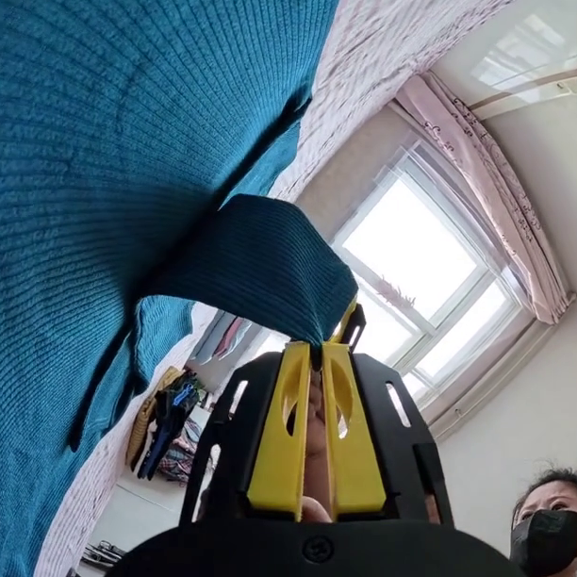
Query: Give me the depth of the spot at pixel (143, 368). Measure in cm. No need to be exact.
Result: Approx. 35 cm.
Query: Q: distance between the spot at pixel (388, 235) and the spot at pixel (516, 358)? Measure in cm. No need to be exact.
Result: Approx. 215 cm.
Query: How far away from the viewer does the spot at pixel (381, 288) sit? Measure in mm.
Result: Approx. 2533 mm.
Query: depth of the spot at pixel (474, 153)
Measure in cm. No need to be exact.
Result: Approx. 161 cm.
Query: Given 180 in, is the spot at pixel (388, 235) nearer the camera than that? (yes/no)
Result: Yes.
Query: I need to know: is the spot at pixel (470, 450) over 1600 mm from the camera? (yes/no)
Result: Yes.
